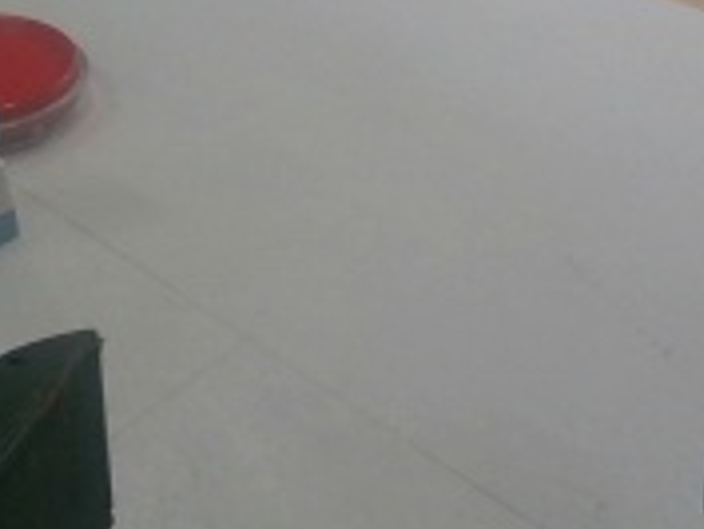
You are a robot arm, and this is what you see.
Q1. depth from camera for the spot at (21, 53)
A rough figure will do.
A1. It's about 12 in away.

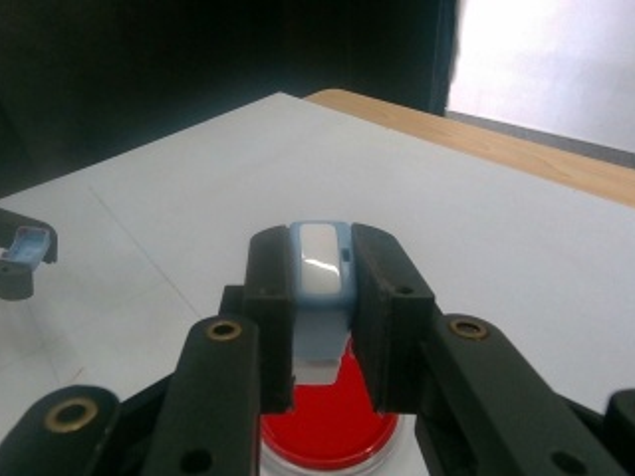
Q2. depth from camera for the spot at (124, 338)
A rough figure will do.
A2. It's about 11 in away.

